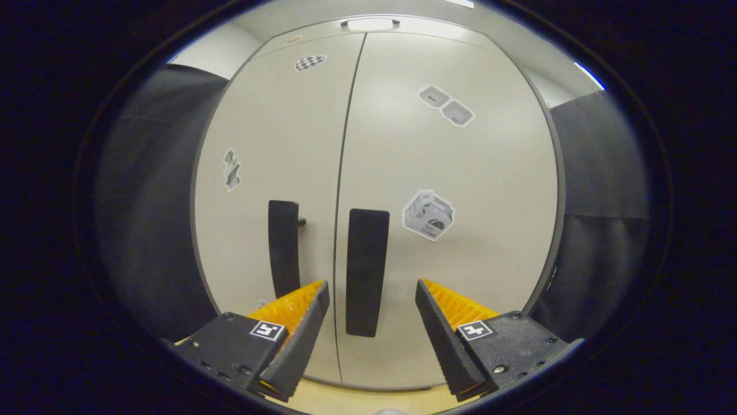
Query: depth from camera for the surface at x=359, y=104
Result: 169 millimetres.
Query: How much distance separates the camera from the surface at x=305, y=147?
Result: 179 millimetres.
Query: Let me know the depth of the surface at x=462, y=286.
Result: 168 millimetres.
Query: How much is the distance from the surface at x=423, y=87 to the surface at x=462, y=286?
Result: 256 millimetres.
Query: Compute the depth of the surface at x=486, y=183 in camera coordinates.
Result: 158 millimetres.
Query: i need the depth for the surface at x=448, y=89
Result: 154 millimetres.
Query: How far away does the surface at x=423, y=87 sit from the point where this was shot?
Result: 158 millimetres.
